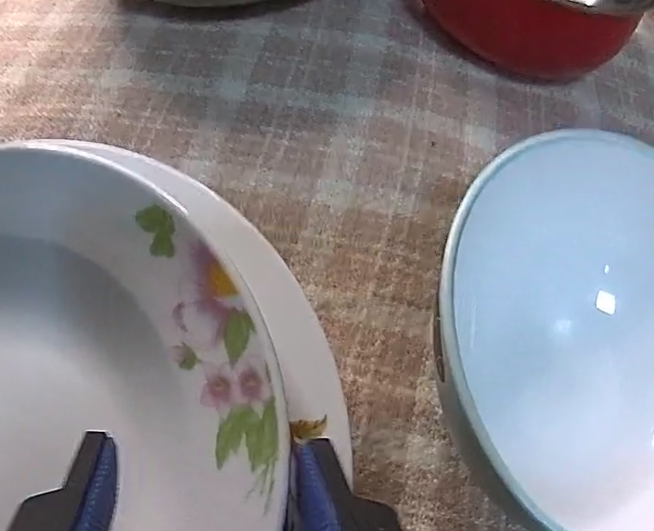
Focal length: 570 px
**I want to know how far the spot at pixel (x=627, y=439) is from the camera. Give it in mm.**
About 150 mm.

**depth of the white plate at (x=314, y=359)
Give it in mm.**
About 144 mm.

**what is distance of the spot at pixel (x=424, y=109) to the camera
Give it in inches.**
About 8.5 in.

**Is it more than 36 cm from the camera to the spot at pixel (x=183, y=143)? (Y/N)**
N.

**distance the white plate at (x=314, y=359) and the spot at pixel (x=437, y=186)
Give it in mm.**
About 88 mm.

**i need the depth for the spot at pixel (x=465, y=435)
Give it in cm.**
About 11.6 cm.

